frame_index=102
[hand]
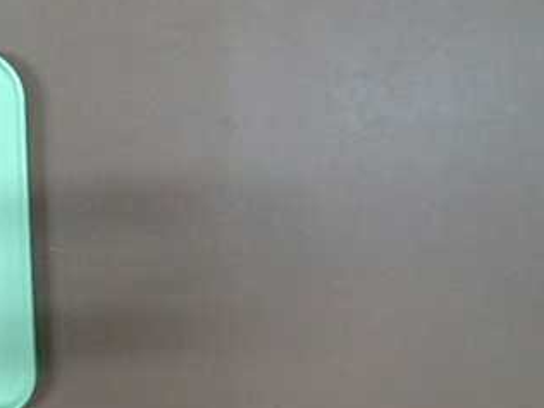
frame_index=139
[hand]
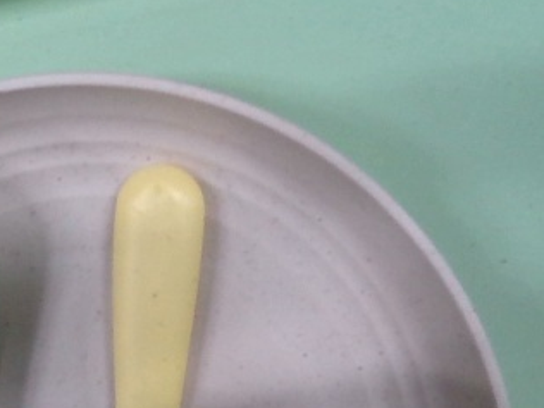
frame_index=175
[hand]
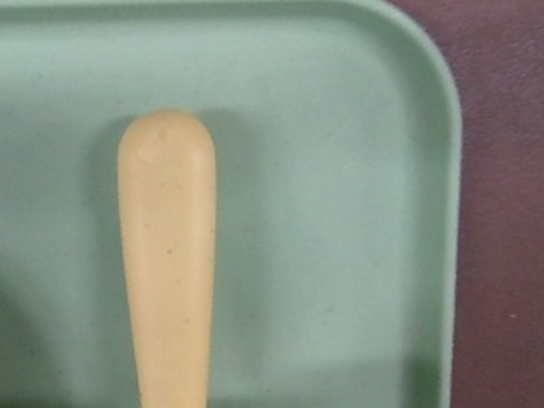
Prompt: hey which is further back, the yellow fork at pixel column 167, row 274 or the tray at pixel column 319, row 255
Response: tray

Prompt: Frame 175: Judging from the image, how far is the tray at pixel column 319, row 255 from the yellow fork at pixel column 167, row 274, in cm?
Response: 4.8

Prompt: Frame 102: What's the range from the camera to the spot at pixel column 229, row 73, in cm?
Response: 46.2

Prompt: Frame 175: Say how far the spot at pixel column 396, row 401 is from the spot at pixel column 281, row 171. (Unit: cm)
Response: 7.1

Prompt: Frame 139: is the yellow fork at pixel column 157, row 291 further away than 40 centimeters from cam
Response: No.

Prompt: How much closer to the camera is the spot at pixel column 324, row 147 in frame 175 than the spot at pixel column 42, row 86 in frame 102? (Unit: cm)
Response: 28.7

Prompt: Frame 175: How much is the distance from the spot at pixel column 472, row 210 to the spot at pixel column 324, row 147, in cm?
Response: 4.5

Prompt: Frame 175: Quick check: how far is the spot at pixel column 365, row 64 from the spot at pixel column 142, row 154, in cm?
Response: 6.4

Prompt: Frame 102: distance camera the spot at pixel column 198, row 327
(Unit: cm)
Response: 47.6

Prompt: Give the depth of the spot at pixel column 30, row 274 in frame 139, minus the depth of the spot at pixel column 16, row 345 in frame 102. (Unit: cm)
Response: -30.4

